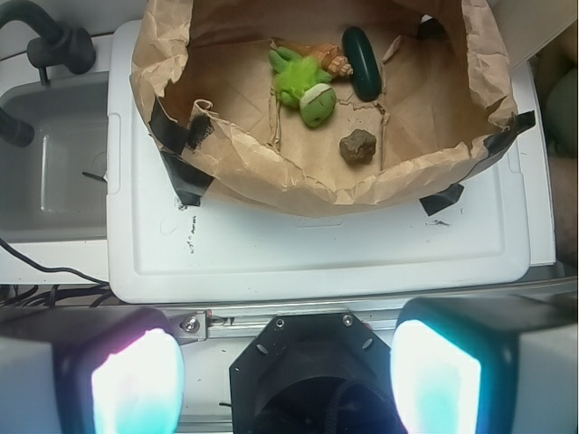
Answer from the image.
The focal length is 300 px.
As seen in the photo, which lies farther from the camera: the rock at pixel x=359, y=146 or the bin at pixel x=298, y=186?
Answer:
rock
Is point x=377, y=126 more than 30 in from where the picture was taken? (yes/no)
Answer:
No.
What is the depth value of the white plastic lid at pixel x=317, y=252? Answer in inches.
Answer:
11.4
the depth at point x=136, y=141? Answer in inches.
Answer:
12.0
